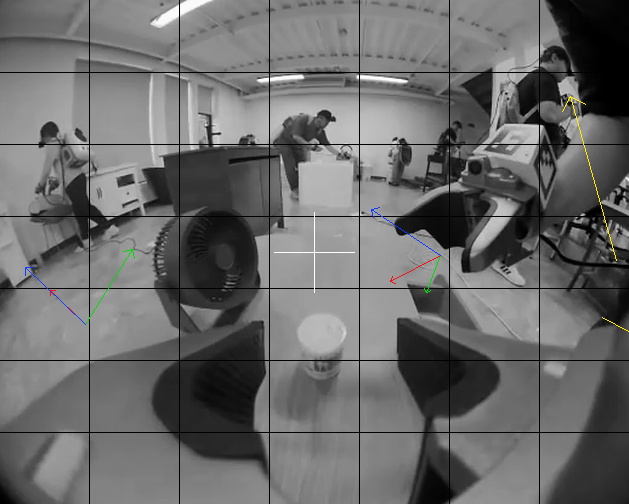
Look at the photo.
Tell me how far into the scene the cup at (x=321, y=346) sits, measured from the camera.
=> 182 mm
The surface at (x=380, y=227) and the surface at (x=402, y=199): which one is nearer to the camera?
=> the surface at (x=380, y=227)
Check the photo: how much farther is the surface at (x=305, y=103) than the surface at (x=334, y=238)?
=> 3586 mm
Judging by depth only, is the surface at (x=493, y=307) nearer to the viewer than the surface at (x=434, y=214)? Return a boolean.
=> false
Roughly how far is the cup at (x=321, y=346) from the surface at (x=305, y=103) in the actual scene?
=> 5780 mm
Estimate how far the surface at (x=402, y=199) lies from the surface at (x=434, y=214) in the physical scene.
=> 3057 mm
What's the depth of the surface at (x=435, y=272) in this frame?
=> 1091 mm
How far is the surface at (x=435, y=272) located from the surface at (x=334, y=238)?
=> 938 mm
